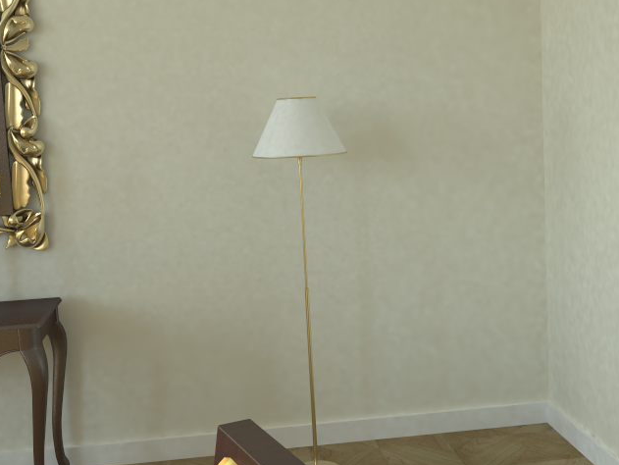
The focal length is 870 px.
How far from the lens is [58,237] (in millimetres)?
3709

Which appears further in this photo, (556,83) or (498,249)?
(498,249)

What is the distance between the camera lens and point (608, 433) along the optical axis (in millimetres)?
3456

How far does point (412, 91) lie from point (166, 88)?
1.07 meters

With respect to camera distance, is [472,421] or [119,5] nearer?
[119,5]

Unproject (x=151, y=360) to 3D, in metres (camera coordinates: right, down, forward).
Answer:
(-0.69, 0.56, 3.83)

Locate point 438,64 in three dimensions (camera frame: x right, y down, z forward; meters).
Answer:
(0.57, -0.74, 3.80)

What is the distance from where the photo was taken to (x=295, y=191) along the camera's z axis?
3.80 meters

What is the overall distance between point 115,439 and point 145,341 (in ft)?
1.48

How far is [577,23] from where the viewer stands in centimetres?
346

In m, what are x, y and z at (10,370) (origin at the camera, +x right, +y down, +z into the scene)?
(-1.28, 0.59, 3.76)

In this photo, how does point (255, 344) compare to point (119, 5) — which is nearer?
point (119, 5)

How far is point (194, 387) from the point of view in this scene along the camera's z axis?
3.86m

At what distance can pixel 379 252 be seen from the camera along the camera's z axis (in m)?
3.88

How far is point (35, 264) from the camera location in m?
3.71

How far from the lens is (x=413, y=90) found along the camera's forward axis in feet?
12.5

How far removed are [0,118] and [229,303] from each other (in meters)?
1.23

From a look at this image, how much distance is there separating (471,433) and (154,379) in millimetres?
1451

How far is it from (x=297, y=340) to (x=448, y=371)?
715 millimetres

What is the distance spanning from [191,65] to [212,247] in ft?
2.58

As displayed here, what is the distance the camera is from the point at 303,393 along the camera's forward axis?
3.93m
